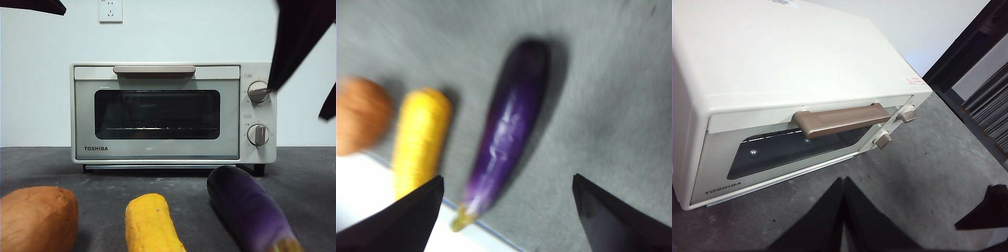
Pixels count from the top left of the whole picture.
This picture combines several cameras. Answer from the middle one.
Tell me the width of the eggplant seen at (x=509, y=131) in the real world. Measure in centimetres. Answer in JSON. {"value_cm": 4.1}
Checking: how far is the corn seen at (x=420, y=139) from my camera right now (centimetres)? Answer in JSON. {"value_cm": 23.9}
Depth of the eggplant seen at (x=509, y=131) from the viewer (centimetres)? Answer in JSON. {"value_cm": 20.7}
